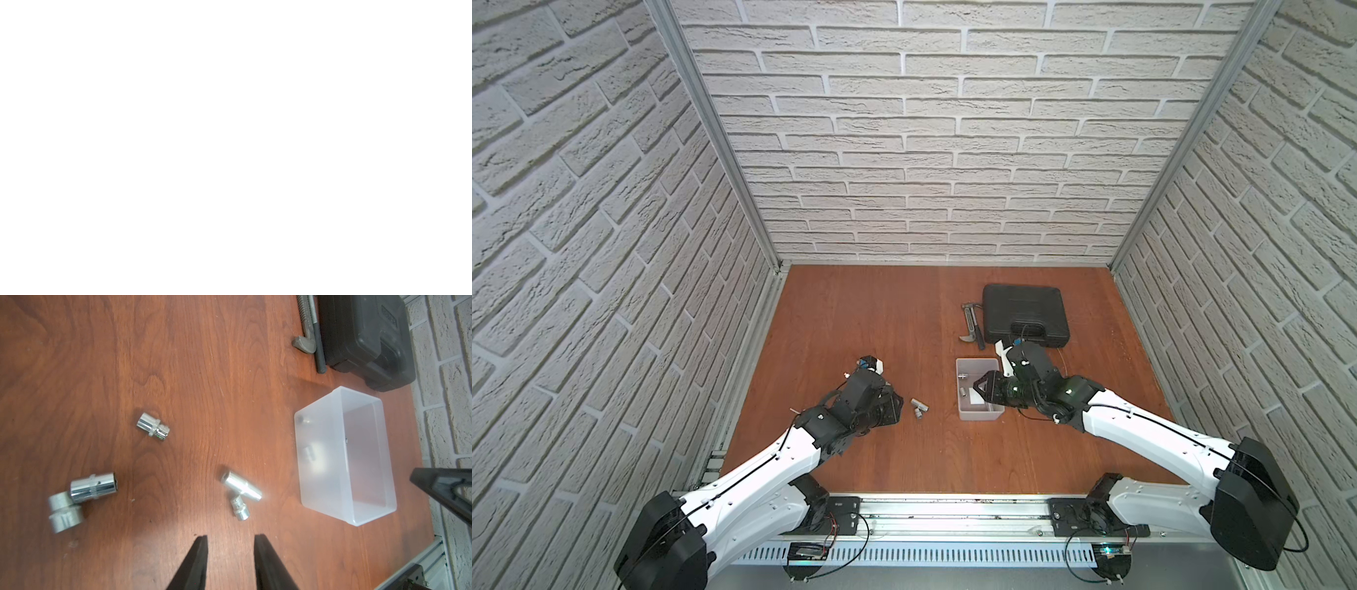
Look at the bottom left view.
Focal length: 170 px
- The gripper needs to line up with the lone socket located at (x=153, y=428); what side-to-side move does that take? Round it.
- 0.07 meters left
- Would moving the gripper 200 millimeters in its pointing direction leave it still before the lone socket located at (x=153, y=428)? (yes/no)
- No
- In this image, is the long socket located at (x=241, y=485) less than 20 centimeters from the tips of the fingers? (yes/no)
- Yes
